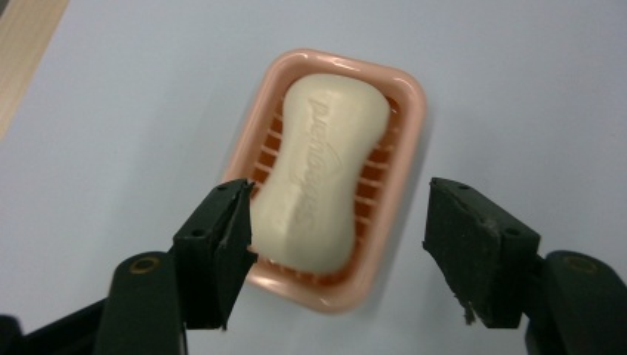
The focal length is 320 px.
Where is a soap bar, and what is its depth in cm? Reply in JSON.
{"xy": [336, 108], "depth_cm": 15.7}
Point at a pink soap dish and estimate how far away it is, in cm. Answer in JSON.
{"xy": [330, 293], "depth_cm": 15.1}
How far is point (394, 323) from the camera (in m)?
0.165
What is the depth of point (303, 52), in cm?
17.7
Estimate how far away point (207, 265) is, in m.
0.070
